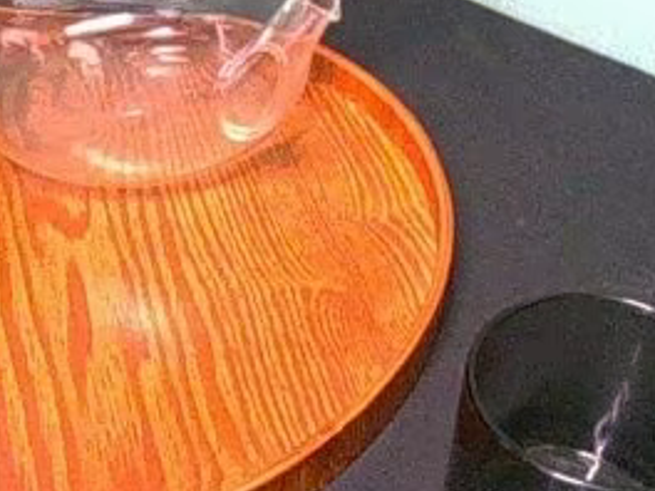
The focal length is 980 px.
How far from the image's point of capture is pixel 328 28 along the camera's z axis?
49.8 cm

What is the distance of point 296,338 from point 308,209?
70 millimetres

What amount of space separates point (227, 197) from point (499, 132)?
12.2cm

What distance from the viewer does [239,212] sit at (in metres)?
0.37

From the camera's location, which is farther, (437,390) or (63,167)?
(63,167)

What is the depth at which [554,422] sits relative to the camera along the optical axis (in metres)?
0.27

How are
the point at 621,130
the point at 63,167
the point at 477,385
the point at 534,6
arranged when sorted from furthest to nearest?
the point at 534,6 > the point at 621,130 > the point at 63,167 > the point at 477,385

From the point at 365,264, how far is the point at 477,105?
0.13m

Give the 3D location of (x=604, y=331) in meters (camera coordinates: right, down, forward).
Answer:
(0.071, 0.022, 0.252)

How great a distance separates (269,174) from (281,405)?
124mm

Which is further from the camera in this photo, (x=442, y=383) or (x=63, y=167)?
(x=63, y=167)

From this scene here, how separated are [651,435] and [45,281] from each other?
0.20 metres

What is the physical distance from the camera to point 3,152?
374 mm

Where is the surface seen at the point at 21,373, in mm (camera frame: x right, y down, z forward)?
(-95, 39, 297)

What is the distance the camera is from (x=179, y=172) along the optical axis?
1.198ft

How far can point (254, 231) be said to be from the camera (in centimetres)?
35.7

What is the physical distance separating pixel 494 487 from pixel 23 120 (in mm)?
226

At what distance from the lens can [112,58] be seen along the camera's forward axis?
1.126 feet

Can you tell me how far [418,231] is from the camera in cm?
35.7

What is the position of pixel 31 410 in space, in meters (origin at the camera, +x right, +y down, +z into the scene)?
(-0.088, 0.049, 0.284)

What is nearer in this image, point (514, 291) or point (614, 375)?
point (614, 375)

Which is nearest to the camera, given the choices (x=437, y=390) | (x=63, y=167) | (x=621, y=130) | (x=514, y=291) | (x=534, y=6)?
(x=437, y=390)

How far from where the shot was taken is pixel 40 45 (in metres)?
0.35
